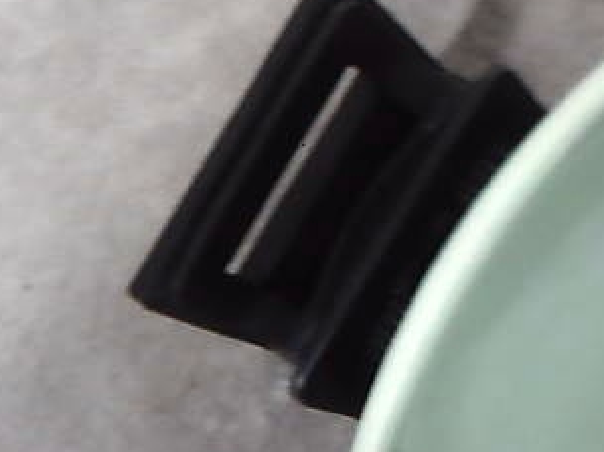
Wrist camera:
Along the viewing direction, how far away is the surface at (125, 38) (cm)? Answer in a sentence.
I'd estimate 42.9 cm.
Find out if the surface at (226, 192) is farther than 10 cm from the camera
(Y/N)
Y.
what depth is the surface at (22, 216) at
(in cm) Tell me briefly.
Roughly 43.1 cm.
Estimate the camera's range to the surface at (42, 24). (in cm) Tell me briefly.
46.3 cm from the camera.
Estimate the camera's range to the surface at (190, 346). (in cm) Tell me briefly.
Close to 35.7 cm.
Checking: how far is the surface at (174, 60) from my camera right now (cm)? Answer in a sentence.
It's roughly 40.7 cm from the lens.
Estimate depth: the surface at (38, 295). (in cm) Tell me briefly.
41.0 cm.
